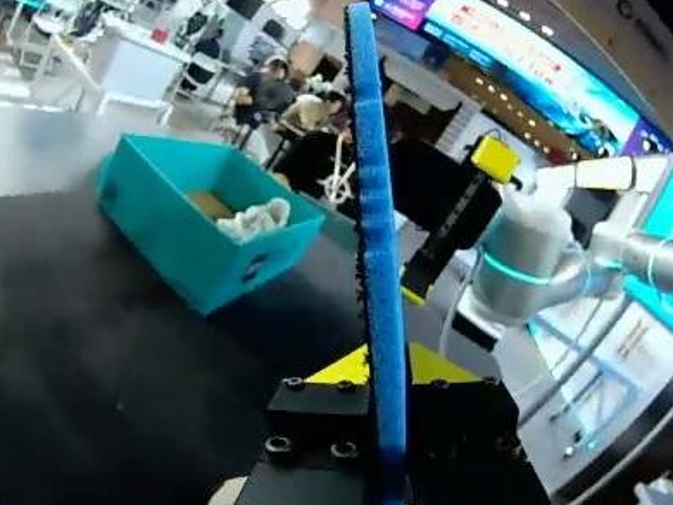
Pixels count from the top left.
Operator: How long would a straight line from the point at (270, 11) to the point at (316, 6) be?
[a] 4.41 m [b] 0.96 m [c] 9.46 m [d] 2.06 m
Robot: b
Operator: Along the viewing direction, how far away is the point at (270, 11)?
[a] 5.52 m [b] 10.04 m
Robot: a
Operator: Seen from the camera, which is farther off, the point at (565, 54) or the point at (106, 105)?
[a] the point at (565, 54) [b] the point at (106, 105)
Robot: a
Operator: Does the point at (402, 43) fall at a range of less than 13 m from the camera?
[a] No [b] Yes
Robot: b
